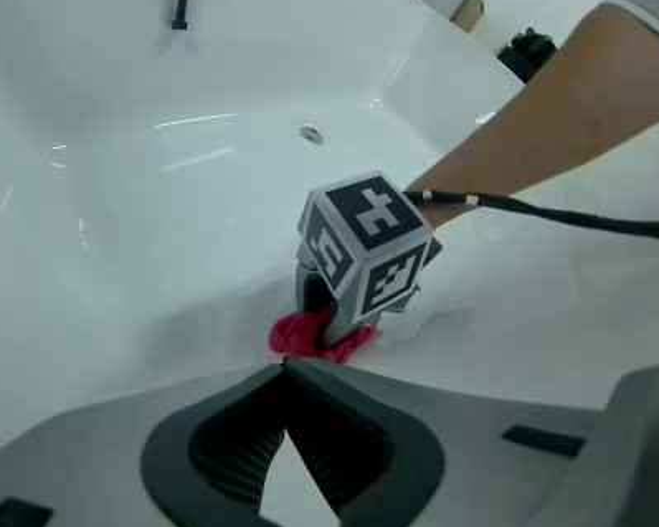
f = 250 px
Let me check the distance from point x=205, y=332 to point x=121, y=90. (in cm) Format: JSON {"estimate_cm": 37.8}
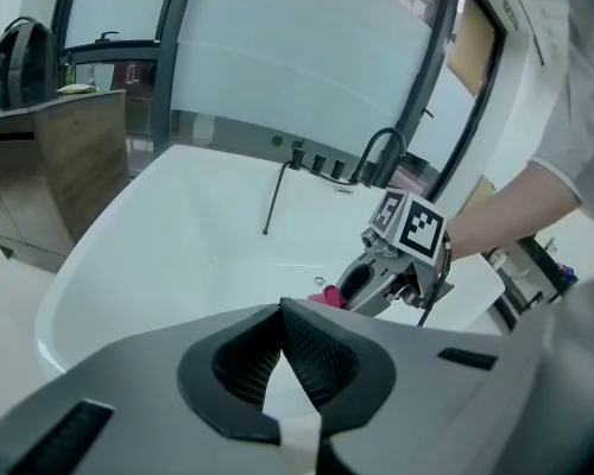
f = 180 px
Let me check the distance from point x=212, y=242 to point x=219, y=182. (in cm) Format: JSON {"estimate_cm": 26.3}
